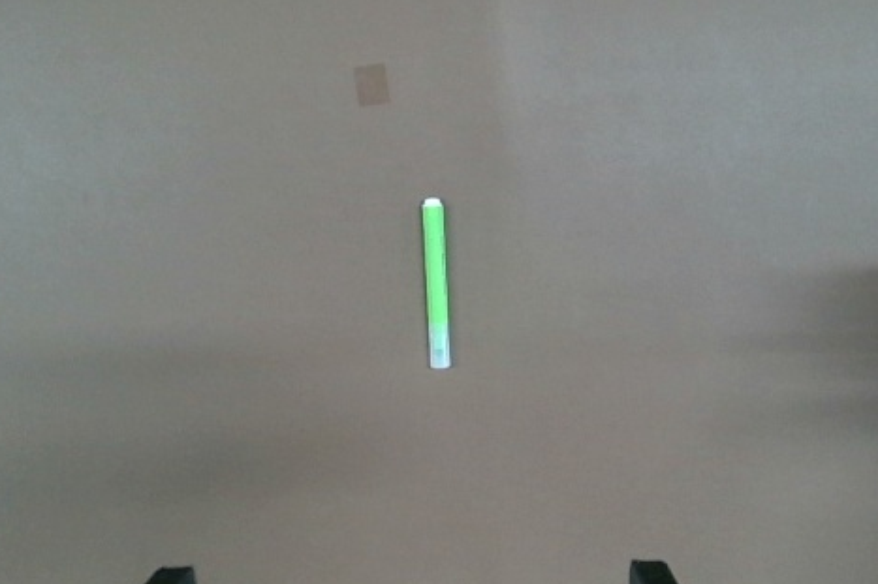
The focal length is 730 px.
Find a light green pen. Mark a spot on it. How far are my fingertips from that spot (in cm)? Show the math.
Where the fingertips would meet: at (417, 576), depth ≈ 16.4 cm
Light green pen: at (433, 209), depth ≈ 55.9 cm
Forward = object depth − fingertip depth = 55.9 − 16.4 = 39.5 cm
Right of the fingertips ≈ -1.2 cm
Down from the fingertips ≈ -13.3 cm
Total distance = √(forward² + right² + down²) = √(39.5² + (-1.2)² + (-13.3)²) = 41.7 cm
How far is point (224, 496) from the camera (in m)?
0.588
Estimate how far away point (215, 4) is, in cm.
54.4
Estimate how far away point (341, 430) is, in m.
0.586
